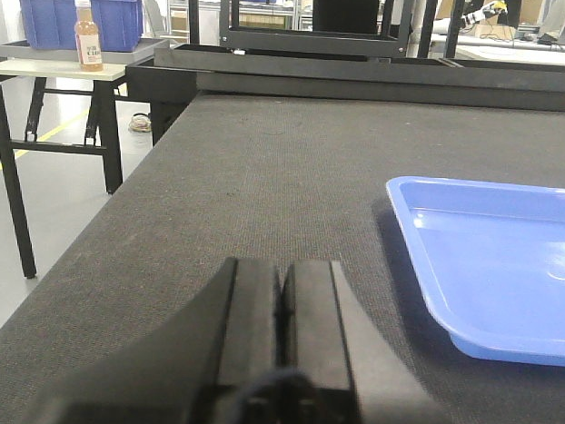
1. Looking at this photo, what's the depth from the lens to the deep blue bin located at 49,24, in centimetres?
Roughly 112.8 cm from the viewpoint.
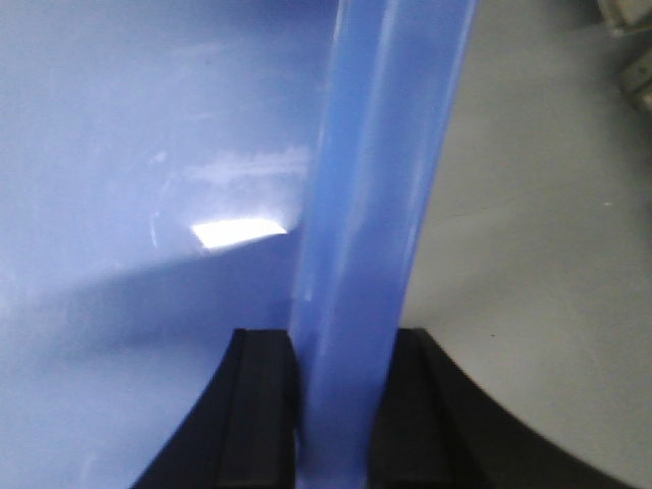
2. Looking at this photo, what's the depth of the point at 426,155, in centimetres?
Roughly 9.3 cm from the viewpoint.
